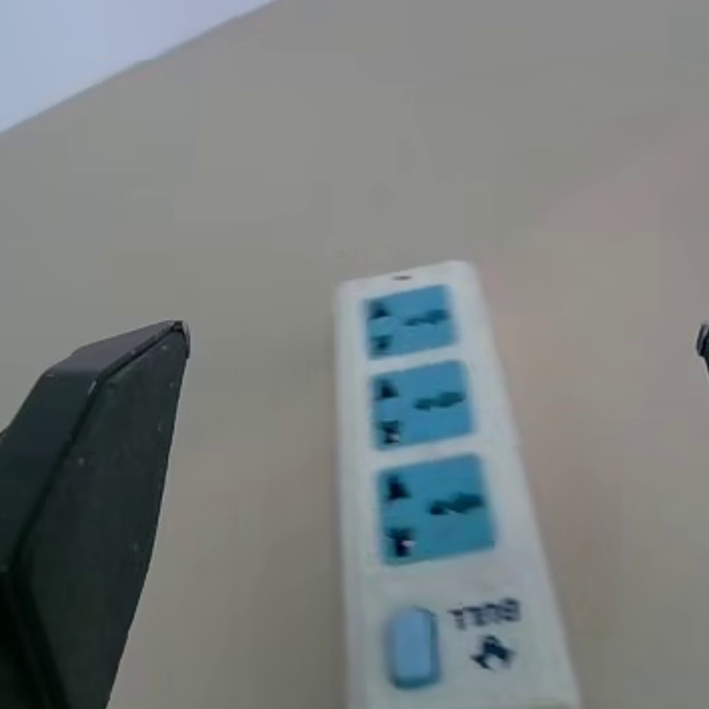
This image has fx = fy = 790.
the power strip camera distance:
19.3 centimetres
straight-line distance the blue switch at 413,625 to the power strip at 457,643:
1.2 centimetres
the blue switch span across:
1.2 centimetres
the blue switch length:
1.9 centimetres
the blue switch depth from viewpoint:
19.8 centimetres
